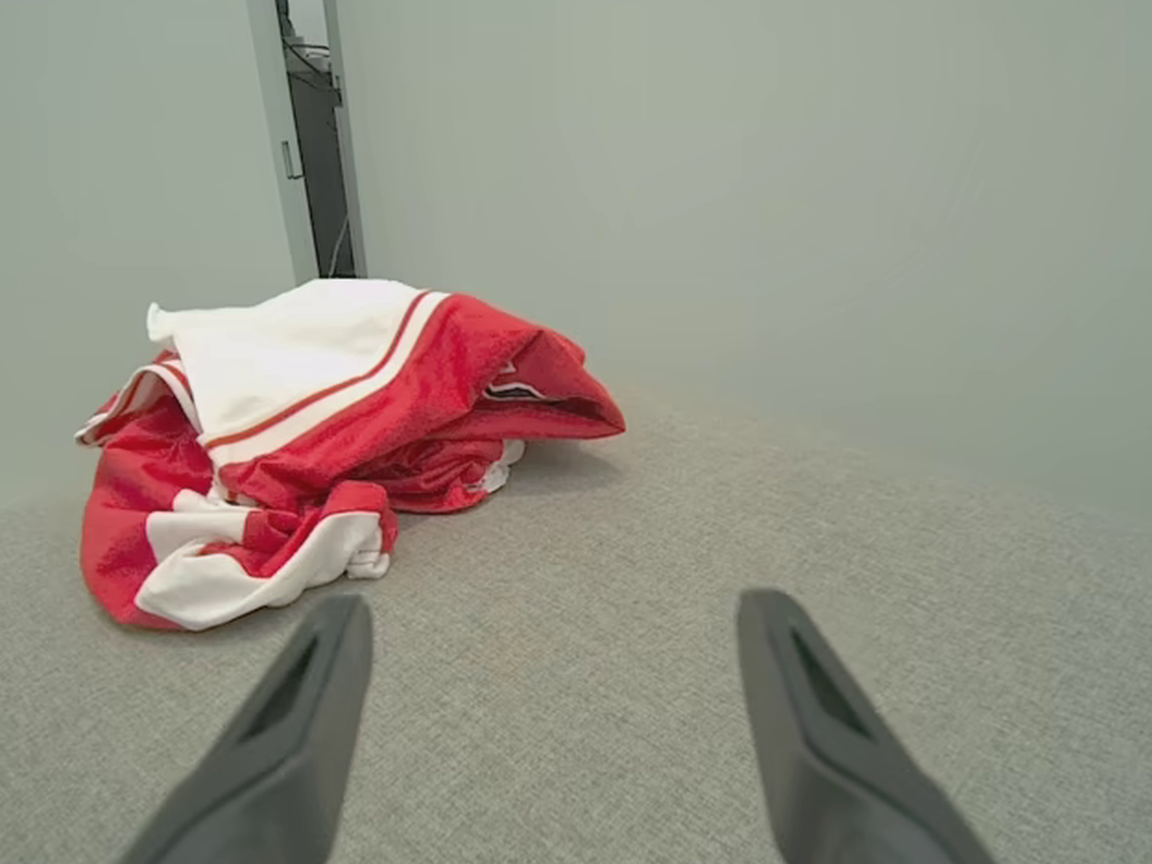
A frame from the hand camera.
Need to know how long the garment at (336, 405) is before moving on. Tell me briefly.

22.7 cm or so.

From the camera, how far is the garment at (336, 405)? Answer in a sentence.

I'd estimate 38.8 cm.

